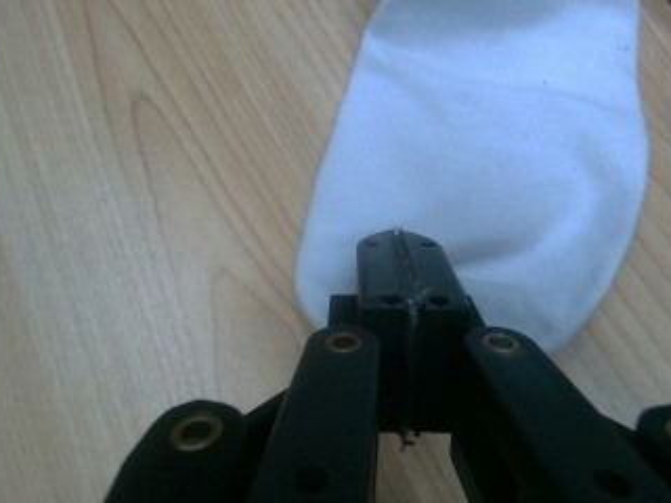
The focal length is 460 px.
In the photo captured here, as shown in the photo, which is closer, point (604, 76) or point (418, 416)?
point (418, 416)

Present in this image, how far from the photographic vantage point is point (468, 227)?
3.92 inches

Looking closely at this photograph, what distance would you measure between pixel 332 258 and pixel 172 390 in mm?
49

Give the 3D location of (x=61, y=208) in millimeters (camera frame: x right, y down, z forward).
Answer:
(-73, -11, 123)

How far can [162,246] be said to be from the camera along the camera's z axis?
0.393 feet

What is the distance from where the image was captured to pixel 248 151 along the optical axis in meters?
0.128

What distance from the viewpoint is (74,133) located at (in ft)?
0.426

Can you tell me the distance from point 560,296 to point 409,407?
5.4cm

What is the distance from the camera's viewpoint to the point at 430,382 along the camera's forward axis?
7.7 cm

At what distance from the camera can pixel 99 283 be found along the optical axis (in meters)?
0.117

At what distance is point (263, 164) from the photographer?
12.7 centimetres

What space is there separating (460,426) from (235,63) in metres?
0.116

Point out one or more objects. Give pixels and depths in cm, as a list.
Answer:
- long sock [491,135]: 12.4 cm

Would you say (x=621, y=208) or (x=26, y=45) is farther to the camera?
(x=26, y=45)

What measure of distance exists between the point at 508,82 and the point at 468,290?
7.1cm

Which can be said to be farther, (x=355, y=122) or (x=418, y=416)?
(x=355, y=122)

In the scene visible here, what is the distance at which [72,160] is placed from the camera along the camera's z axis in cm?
12.8

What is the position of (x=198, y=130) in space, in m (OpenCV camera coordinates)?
(-0.039, -0.034, 0.130)
